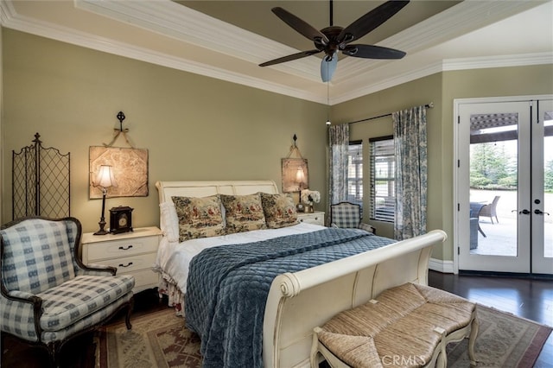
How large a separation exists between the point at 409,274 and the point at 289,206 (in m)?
1.71

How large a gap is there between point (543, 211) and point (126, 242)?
520 cm

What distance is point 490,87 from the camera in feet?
12.2

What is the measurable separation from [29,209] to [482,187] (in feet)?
18.4

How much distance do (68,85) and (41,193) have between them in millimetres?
1235

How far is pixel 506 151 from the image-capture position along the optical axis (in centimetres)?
367

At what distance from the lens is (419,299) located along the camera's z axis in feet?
6.41

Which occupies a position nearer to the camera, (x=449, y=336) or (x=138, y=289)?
(x=449, y=336)

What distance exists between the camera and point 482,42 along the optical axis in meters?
3.24

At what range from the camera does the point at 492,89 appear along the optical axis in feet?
12.2

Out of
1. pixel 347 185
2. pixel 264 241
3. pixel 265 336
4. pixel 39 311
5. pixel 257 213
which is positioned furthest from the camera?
pixel 347 185

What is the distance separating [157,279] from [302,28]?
2.96m

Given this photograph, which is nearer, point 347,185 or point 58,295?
point 58,295

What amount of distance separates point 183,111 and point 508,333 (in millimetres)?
4330

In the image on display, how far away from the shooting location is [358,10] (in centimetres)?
305

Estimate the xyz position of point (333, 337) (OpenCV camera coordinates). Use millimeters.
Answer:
(329, 891, 1546)

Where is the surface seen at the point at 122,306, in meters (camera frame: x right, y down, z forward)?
(-1.37, 1.08, 2.36)

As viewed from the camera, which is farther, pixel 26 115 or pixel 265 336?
pixel 26 115

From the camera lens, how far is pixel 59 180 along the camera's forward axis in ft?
9.62

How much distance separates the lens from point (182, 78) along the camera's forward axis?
12.2 feet

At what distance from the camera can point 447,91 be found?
150 inches

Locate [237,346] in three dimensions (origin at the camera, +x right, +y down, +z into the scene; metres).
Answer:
(-0.23, 0.95, 1.55)

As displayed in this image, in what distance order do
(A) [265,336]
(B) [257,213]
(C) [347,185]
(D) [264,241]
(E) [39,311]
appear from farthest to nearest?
(C) [347,185], (B) [257,213], (D) [264,241], (E) [39,311], (A) [265,336]
